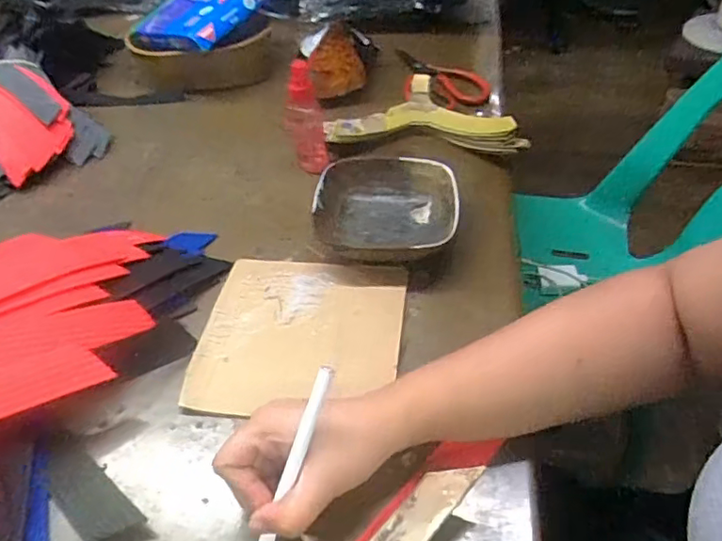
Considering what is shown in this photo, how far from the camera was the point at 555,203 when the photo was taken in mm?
1039

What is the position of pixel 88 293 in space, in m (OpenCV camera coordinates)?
(-0.214, 0.018, 0.454)

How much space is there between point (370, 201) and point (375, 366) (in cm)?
19.1

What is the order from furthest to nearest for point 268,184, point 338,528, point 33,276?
point 268,184, point 33,276, point 338,528

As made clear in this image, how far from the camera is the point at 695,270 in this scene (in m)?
0.361

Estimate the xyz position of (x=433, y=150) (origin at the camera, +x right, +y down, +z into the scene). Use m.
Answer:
(0.082, -0.137, 0.654)

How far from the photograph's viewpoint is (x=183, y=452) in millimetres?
407

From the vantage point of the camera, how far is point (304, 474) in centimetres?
33.4

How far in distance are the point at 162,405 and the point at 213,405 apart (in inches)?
1.51

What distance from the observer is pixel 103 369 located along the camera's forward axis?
0.409 metres

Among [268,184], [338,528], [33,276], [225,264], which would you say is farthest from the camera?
[268,184]

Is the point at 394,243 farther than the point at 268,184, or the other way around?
the point at 268,184

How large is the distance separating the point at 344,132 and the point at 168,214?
0.209 m

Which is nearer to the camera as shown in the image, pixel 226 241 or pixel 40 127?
pixel 226 241

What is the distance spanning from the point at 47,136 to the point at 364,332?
0.449 metres

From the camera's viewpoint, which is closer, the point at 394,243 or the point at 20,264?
the point at 20,264

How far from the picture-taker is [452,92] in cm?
75.3

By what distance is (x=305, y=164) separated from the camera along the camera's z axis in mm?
638

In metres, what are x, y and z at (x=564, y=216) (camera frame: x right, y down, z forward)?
(0.359, -0.095, 1.018)

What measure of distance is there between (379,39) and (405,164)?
16.26 inches

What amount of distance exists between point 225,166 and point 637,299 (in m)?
0.453

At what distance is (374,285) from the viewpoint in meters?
0.504

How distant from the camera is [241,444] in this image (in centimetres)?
33.9
